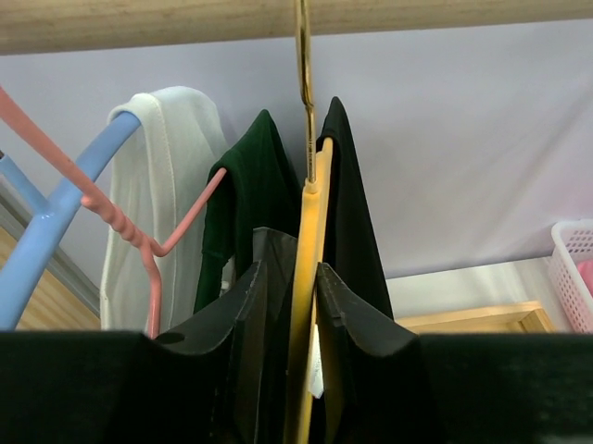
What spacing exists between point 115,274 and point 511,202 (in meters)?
0.553

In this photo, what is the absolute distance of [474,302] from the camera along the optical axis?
2.076 feet

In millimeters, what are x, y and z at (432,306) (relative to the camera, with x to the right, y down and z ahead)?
(234, 142, 628)

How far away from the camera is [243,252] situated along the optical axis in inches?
9.11

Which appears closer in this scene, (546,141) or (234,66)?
(234,66)

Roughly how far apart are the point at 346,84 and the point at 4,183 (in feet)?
1.216

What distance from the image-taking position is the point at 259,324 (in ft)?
0.355

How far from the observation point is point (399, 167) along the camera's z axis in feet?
1.466

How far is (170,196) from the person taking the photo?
18.9cm

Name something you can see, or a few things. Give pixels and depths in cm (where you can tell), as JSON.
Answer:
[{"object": "blue hanger", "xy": [65, 203]}, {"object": "dark green garment", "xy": [255, 185], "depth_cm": 25.8}, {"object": "white garment", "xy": [166, 185], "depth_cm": 18.6}, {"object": "yellow hanger", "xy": [312, 213]}, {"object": "metal hook", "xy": [303, 55]}, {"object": "pink hanger", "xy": [140, 241]}]

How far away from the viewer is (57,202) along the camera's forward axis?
0.120 meters

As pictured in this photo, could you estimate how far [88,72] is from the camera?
30.4cm

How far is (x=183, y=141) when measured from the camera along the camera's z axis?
0.204m

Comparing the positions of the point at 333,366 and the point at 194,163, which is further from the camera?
the point at 194,163

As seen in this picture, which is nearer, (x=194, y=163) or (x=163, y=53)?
(x=194, y=163)

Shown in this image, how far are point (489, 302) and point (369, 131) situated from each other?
0.426 meters

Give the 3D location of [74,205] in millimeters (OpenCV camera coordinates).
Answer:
(-78, -7, 125)

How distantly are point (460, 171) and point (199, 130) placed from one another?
36.2cm
